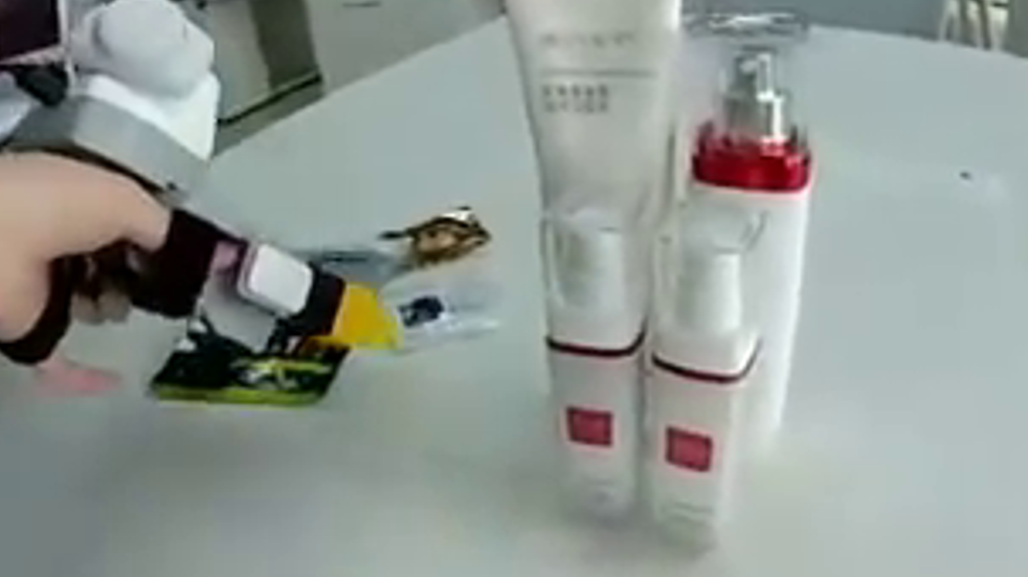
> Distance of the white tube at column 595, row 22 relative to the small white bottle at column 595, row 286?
approx. 8.5 centimeters
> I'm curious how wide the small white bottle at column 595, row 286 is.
approx. 2.7 centimeters
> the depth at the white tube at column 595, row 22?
approx. 20.8 centimeters
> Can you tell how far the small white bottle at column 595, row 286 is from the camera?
approx. 20.1 centimeters
